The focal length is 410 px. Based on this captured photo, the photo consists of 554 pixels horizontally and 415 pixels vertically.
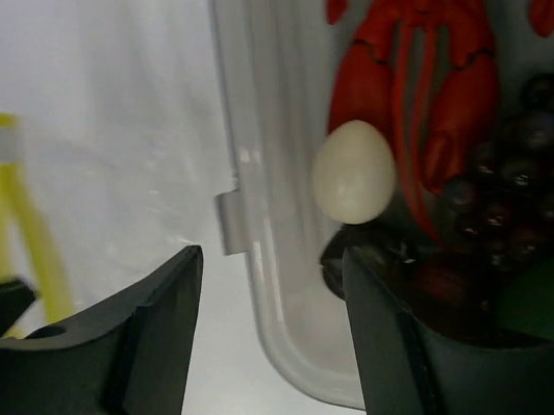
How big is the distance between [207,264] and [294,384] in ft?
0.471

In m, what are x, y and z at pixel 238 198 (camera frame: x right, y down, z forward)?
(-0.020, -0.005, 0.210)

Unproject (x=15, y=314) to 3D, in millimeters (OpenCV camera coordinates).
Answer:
(-128, 52, 198)

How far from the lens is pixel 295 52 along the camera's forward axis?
0.273 meters

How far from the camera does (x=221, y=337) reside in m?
0.360

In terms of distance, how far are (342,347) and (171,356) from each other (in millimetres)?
153

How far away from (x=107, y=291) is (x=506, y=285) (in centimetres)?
35.1

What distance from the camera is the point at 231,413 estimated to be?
14.90 inches

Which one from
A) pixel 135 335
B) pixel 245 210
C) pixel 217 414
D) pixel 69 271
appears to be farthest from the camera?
pixel 69 271

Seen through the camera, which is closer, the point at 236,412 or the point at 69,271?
the point at 236,412

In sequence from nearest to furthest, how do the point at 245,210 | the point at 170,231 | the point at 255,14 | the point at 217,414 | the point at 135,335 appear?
the point at 135,335, the point at 245,210, the point at 255,14, the point at 170,231, the point at 217,414

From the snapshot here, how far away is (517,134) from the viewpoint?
188mm

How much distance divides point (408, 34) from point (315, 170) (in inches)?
3.45

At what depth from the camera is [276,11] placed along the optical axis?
27.2cm

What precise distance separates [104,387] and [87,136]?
13.50 inches

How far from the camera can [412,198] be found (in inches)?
9.44

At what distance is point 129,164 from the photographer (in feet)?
1.159

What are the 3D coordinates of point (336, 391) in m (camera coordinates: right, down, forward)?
(0.033, 0.101, 0.224)

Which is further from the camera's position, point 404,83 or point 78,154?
point 78,154

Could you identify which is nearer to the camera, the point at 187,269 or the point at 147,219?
the point at 187,269

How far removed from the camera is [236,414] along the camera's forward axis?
0.376m

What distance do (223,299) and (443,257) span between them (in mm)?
193

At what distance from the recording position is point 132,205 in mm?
363
